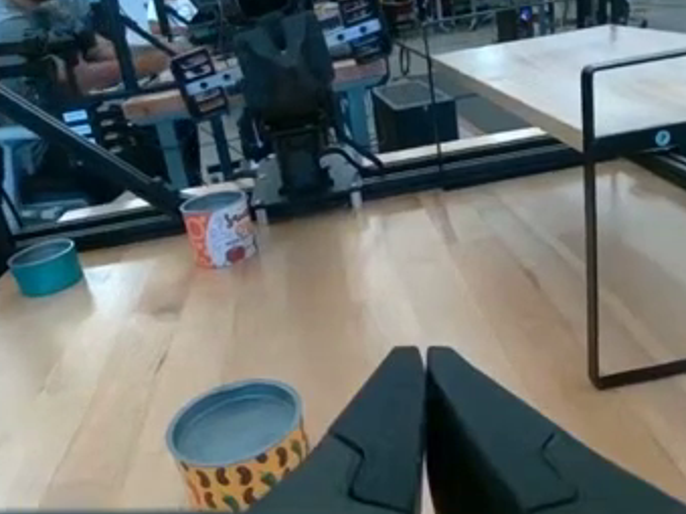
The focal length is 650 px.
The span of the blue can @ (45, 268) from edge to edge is 62 millimetres.
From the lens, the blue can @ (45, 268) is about 637 millimetres away.
